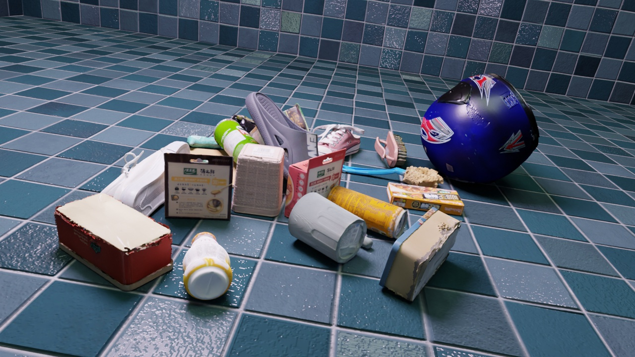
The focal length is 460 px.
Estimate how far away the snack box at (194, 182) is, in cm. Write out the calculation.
Edges: (164, 187), (232, 187)
True span ≈ 11.7 cm
Span in the image = 232 − 164 = 68 px
Distance from the camera = focal length × true span / span in the image = 460 × 11.7 / 68 = 79.1 cm
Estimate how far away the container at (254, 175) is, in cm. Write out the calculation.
Edges: (257, 144), (257, 215)
True span ≈ 13.5 cm
Span in the image = 215 − 144 = 71 px
Distance from the camera = focal length × true span / span in the image = 460 × 13.5 / 71 = 87.5 cm
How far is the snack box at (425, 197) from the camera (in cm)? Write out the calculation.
Edges: (387, 194), (464, 204)
True span ≈ 16.7 cm
Span in the image = √((464 − 387)² + (204 − 194)²) = 78 px
Distance from the camera = focal length × true span / span in the image = 460 × 16.7 / 78 = 98.5 cm
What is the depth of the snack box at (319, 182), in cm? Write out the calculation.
Edges: (344, 149), (286, 217)
True span ≈ 16.8 cm
Span in the image = √((344 − 286)² + (217 − 149)²) = 89 px
Distance from the camera = focal length × true span / span in the image = 460 × 16.8 / 89 = 86.8 cm
